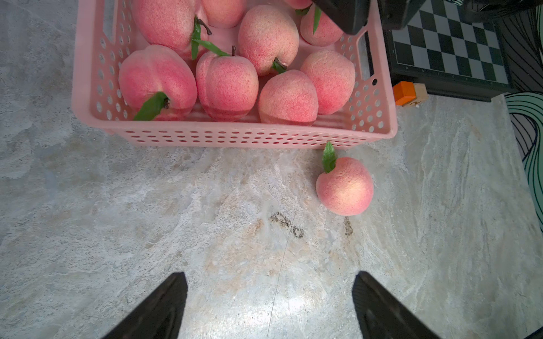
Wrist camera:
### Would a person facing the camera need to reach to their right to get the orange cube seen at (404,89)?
no

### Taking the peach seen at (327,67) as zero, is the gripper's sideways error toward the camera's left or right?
left

